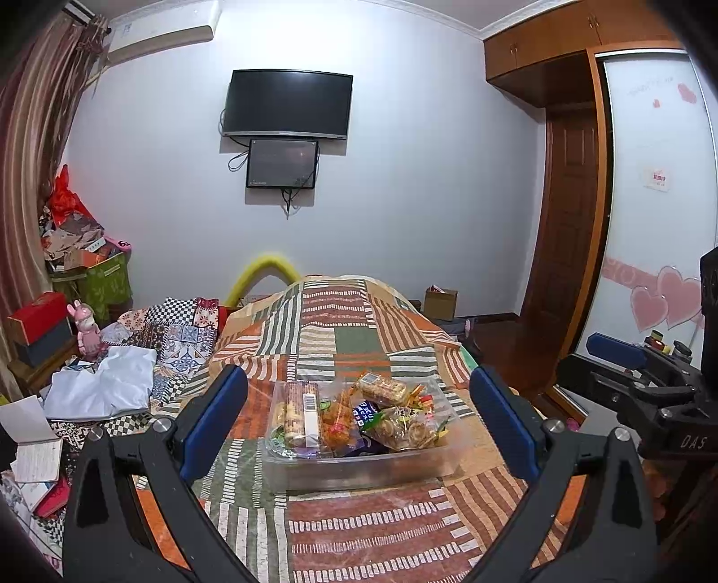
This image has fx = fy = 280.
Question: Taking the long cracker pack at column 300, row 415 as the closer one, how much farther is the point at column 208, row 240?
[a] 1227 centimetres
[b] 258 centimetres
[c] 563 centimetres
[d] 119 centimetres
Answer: d

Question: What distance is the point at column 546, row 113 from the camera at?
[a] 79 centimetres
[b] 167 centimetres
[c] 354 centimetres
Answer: b

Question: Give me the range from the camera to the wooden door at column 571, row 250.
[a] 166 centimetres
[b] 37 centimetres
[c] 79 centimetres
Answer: a

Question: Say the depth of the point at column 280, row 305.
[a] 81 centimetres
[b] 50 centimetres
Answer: a

